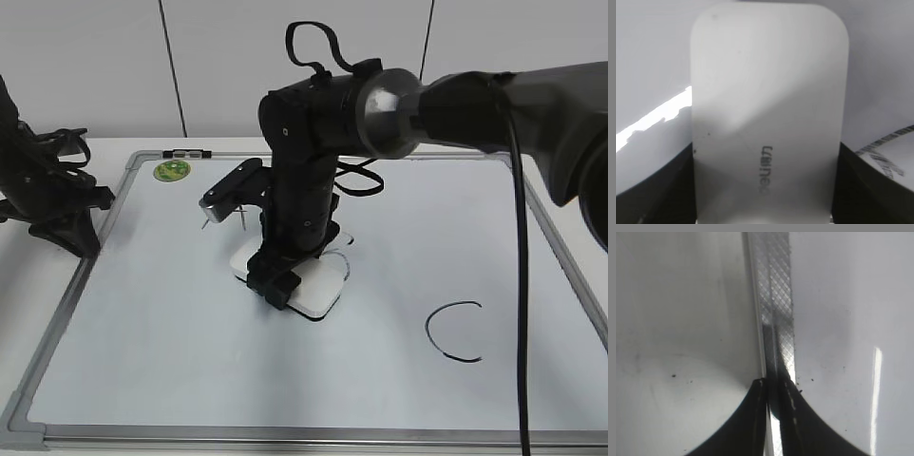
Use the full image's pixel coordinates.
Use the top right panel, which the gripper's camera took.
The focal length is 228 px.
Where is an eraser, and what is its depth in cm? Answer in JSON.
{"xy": [768, 117], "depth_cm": 8.7}
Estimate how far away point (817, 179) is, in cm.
9.4
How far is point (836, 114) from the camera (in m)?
0.089
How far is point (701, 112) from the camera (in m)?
0.087
